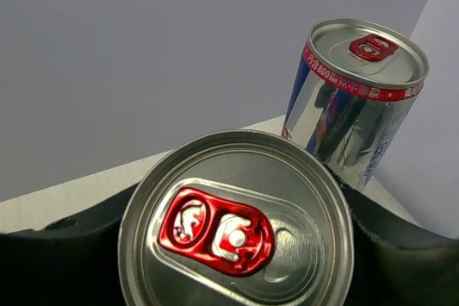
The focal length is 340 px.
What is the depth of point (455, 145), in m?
0.590
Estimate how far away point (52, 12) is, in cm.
28.2
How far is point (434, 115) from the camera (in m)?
0.610
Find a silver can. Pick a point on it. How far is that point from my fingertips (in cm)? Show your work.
Where the fingertips would meet: pixel (251, 164), depth: about 14.9 cm
Silver can: pixel (361, 72), depth: about 12.8 cm
Forward = object depth - fingertip depth = 12.8 - 14.9 = -2.1 cm
Right of the fingertips: about 4.2 cm
Down from the fingertips: about -3.7 cm
Straight-line distance = sqrt(forward^2 + right^2 + down^2) = sqrt((-2.1)^2 + 4.2^2 + (-3.7)^2) = 6.0 cm
